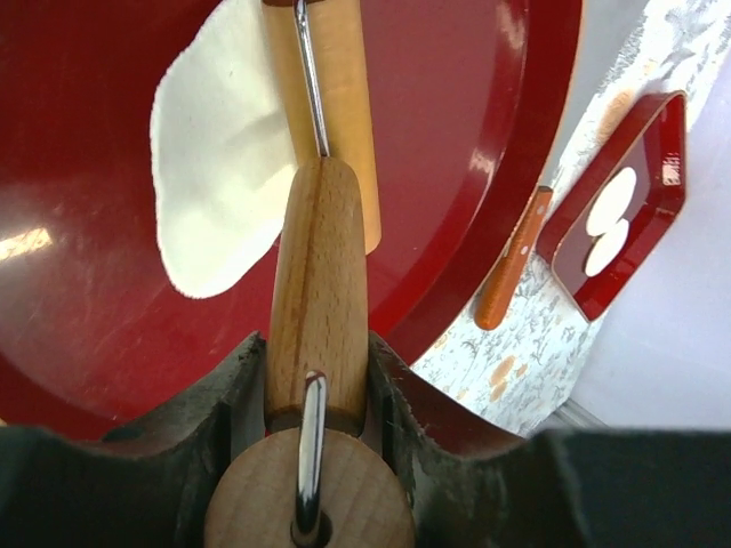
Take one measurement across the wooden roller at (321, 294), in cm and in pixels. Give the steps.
Physical span ≈ 2.5 cm
Edges: (274, 293), (365, 296)
Span in the image = √((365 − 274)² + (296 − 293)²) = 91 px
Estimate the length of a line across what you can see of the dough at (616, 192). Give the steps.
Physical span ≈ 6.5 cm
Edges: (595, 235), (629, 167)
Span in the image = √((629 − 595)² + (235 − 167)²) = 76 px
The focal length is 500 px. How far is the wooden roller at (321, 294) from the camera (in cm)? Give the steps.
Depth = focal length × physical span / span in the image = 500 × 2.5 / 91 = 13.7 cm
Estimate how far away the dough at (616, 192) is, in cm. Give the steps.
Depth = focal length × physical span / span in the image = 500 × 6.5 / 76 = 42.8 cm
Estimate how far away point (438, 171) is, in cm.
27.1
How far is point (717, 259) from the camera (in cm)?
52.4
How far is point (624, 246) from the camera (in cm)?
53.4
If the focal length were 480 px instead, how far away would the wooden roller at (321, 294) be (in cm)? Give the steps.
Depth = focal length × physical span / span in the image = 480 × 2.5 / 91 = 13.2 cm
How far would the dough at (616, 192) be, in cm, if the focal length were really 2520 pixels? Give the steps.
Depth = focal length × physical span / span in the image = 2520 × 6.5 / 76 = 215.5 cm
